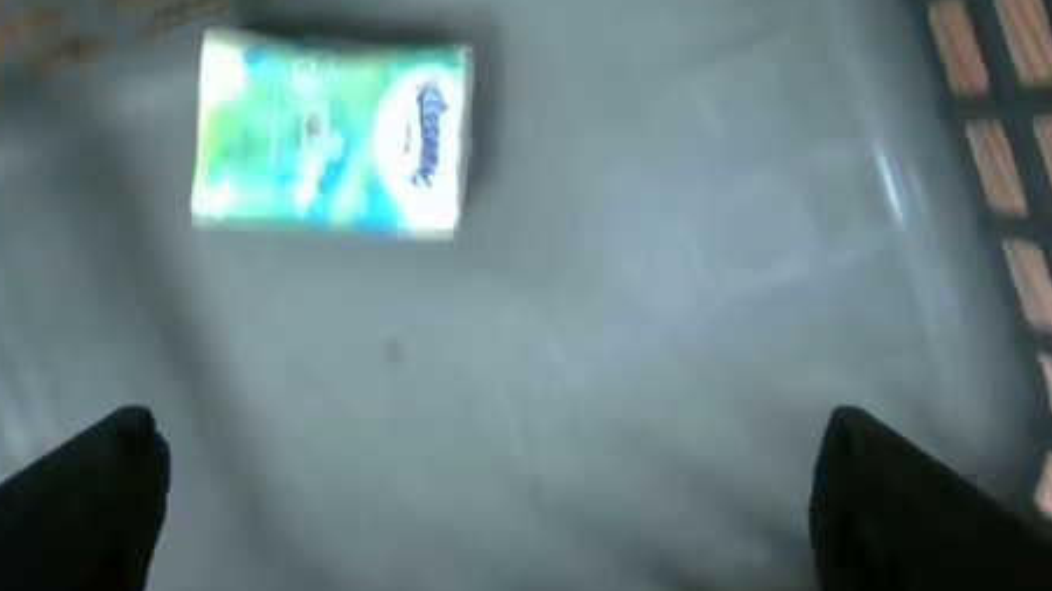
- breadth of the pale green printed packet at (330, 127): 47 mm
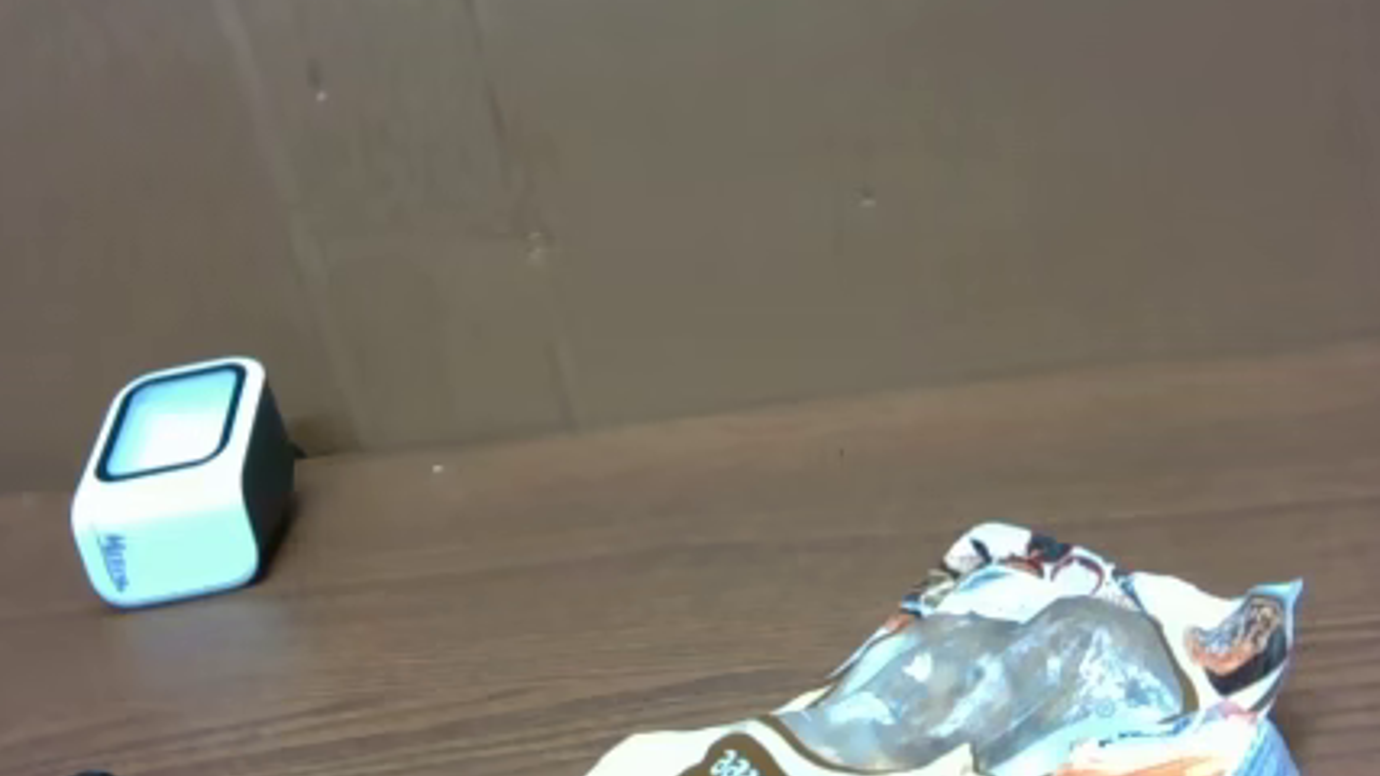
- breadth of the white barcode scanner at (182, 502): 115 mm
